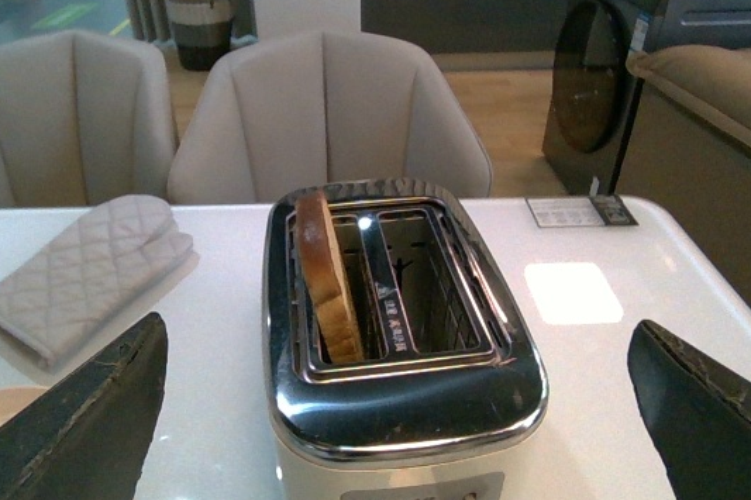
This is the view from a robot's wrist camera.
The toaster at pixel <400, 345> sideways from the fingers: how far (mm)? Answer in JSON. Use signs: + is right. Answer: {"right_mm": 19}
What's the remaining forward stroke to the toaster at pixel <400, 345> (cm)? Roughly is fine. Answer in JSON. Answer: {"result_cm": 16}
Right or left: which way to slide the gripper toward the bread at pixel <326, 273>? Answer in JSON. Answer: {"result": "left"}
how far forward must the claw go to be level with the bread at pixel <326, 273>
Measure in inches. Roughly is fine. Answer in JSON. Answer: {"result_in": 7}
